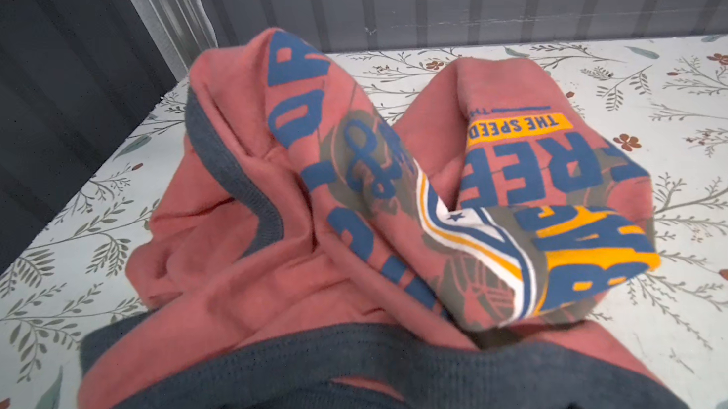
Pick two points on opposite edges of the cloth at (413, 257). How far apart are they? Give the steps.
Real size ≈ 21.2 cm
Edge pixels: (128, 266), (654, 250)
Apparent size = √((654 − 128)² + (266 − 250)²) = 526 px
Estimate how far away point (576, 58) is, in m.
0.296
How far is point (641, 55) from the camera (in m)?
0.289
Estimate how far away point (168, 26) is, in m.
0.361
